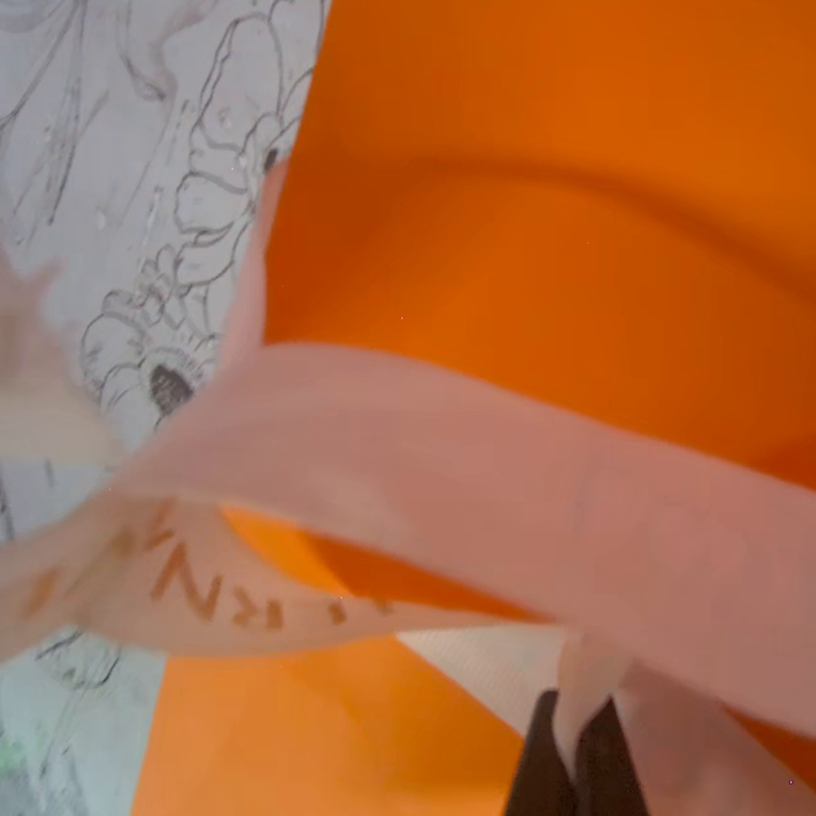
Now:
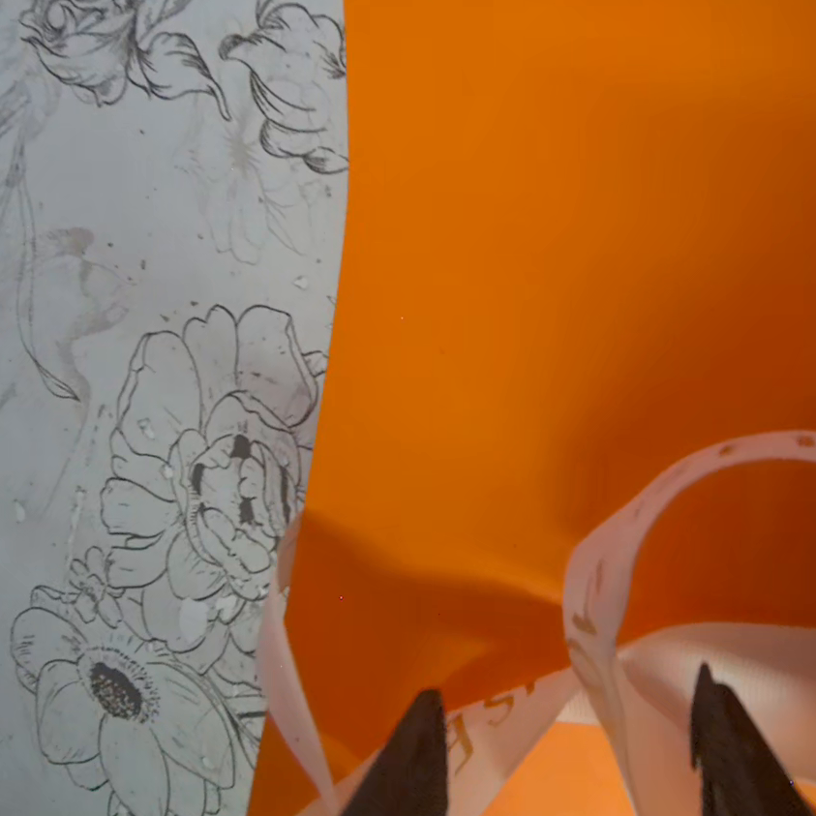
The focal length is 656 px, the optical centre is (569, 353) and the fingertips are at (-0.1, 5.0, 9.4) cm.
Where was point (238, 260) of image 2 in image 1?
out of view
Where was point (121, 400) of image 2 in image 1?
[204, 92]
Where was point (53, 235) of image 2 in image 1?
out of view
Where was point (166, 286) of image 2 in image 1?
out of view
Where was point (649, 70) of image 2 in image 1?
out of view
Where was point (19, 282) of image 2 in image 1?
out of view
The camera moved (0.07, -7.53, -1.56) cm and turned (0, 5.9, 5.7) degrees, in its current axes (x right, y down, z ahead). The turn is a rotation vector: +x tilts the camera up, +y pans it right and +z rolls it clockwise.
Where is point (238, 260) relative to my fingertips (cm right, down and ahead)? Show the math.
Match in image 1: out of view, so can't triangulate
Estimated depth ≈ 18.5 cm
Right of the camera = (x - centre x) × depth / focal length = (238 - 569) × 18.5 / 656 = -9.3 cm
Down from the camera = (y - centre y) × depth / focal length = (260 - 353) × 18.5 / 656 = -2.6 cm
From the fingertips = (right, down, depth) - fingertips = (-9.3, -2.6, 18.5) - (-0.1, 5.0, 9.4) = (-9.2, -7.6, 9.1) cm
Between the fingers? no
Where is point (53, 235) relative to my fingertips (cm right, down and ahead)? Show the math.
Match in image 1: out of view, so can't triangulate
Estimated depth ≈ 21.0 cm
Right of the camera ≈ -16.5 cm
Down from the camera ≈ -3.5 cm
From the fingertips = (right, down, depth) - fingertips = (-16.5, -3.5, 21.0) - (-0.1, 5.0, 9.4) = (-16.4, -8.5, 11.6) cm
Between the fingers? no
